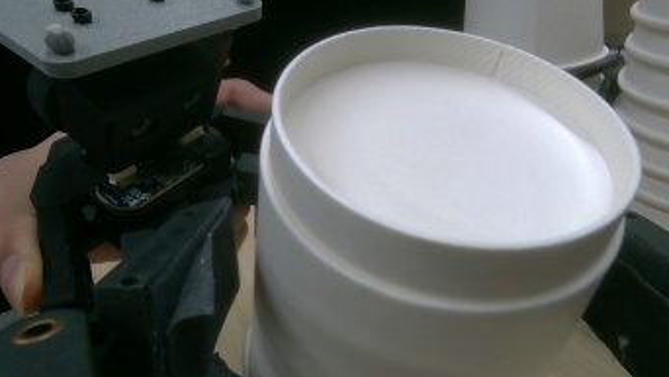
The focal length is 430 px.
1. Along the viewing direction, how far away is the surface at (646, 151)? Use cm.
about 17.8 cm
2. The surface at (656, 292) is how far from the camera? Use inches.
about 2.6 in
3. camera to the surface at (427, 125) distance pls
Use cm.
about 6.7 cm
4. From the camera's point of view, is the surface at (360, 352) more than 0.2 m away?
no
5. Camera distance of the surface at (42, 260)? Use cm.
about 12.6 cm
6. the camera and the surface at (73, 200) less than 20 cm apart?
yes
